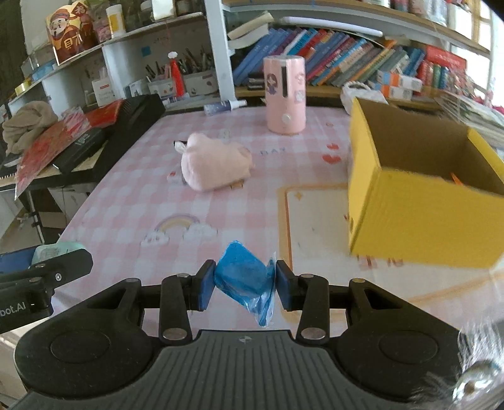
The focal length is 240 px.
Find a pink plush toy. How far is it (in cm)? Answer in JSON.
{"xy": [216, 166], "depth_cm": 31.9}
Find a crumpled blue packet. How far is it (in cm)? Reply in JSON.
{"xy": [244, 278], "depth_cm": 12.4}
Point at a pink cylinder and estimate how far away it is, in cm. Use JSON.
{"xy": [285, 98], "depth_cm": 41.5}
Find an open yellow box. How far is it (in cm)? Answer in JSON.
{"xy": [419, 214], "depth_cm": 17.0}
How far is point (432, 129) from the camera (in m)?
0.276
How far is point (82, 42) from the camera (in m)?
0.542
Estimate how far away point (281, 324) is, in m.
0.201
